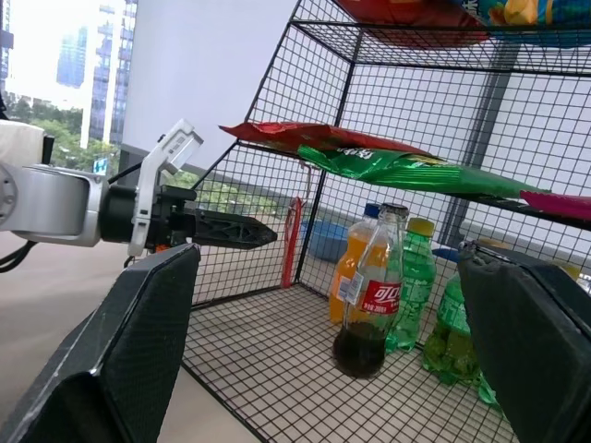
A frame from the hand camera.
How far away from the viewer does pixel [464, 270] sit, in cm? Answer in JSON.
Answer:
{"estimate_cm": 9.4}
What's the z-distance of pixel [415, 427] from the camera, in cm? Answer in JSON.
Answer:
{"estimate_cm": 30.9}
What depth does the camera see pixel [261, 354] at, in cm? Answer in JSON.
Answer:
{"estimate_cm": 36.2}
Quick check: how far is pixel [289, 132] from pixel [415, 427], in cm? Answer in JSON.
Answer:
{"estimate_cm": 27.2}
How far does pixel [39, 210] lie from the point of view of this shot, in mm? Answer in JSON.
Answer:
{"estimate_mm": 262}
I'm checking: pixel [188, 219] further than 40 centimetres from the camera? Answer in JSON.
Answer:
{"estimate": false}
